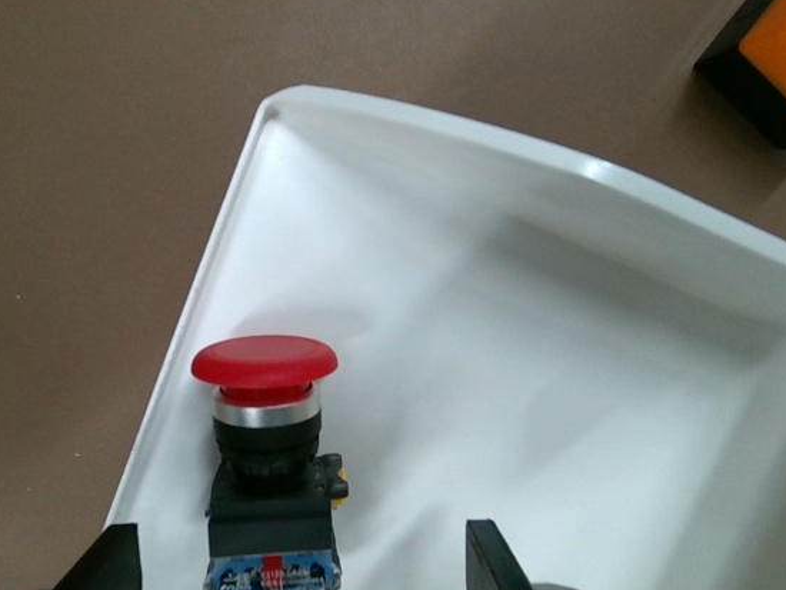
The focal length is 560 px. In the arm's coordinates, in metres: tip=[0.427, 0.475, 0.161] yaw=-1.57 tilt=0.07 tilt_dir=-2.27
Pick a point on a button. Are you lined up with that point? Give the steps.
Button: at (266, 457)
Spot straight below the gripper: (302, 530)
Gap right in the image: about -0.009 m
Gap up in the image: about 0.028 m
Image right, in the arm's axes = (cos(yaw), sin(yaw)) = (cos(-1.57), sin(-1.57)) = (0.001, -1.000)
Image up, in the arm's axes = (-sin(yaw), cos(yaw)) = (1.000, 0.001)
Move = gap right * image right + gap up * image up = -0.009 * (0.001, -1.000) + 0.028 * (1.000, 0.001) = (0.028, 0.009) m
New position = tip + move = (0.427, 0.475) + (0.028, 0.009) = (0.455, 0.484) m
Length of the move = sqrt(0.028^2 + 0.009^2) = 0.029 m
Lined up (within 0.02 m)? 0.029 >= 0.02, so no
